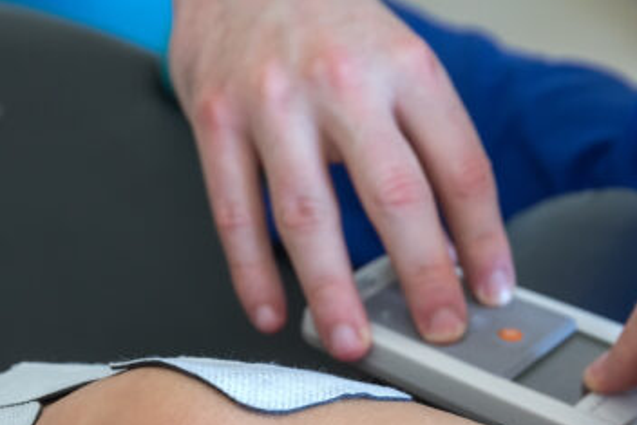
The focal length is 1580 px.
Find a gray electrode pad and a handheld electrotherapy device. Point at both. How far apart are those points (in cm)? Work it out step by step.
Gray electrode pad: at (270, 384), depth ≈ 42.5 cm
Handheld electrotherapy device: at (509, 366), depth ≈ 53.9 cm
Gap in the image plane ≈ 8.1 cm
Depth gap = 53.9 - 42.5 = 11.4 cm
Total distance = √(gap in the image plane² + depth gap²) = √(8.1² + 11.4²) = 14.0 cm
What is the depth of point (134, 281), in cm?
72.6
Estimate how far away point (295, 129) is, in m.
0.568
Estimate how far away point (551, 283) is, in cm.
60.8
